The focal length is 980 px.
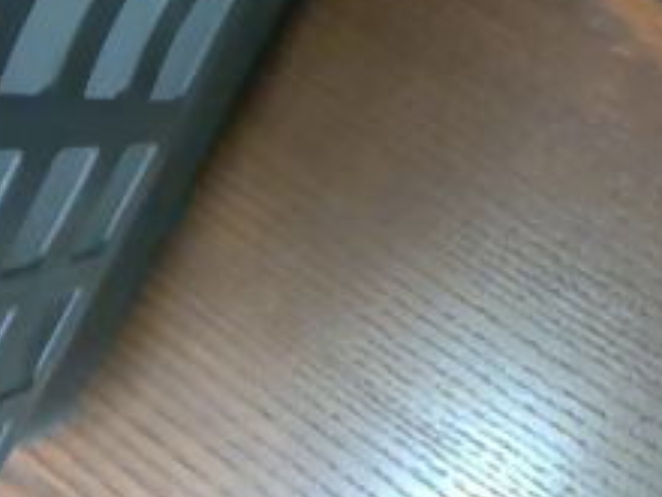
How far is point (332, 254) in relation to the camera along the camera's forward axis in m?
0.258

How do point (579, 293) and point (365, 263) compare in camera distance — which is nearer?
point (579, 293)

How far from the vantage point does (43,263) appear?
0.236m

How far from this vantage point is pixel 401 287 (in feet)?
0.822

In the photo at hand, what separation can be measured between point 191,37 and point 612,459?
0.138 m

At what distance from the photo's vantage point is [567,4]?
230 mm

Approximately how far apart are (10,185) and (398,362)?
0.317 ft

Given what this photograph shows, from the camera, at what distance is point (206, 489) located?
0.907ft

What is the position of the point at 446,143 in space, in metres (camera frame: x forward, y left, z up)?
(0.244, -0.029, 0.026)

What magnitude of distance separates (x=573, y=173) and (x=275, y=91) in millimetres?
79

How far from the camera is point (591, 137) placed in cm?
22.9

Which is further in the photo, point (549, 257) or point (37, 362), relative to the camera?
point (37, 362)

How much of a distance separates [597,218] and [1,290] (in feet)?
0.429

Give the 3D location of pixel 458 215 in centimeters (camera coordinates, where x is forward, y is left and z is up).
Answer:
(24.3, -3.2, 0.8)

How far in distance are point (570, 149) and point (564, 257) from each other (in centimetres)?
2.6

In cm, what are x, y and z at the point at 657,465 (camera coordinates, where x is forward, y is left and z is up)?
(22.6, -7.9, -5.3)

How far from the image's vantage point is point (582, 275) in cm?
23.1

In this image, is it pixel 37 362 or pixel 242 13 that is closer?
pixel 242 13

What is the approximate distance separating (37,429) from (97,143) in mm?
103

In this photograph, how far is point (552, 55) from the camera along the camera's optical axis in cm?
23.2

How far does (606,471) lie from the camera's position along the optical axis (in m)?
0.231
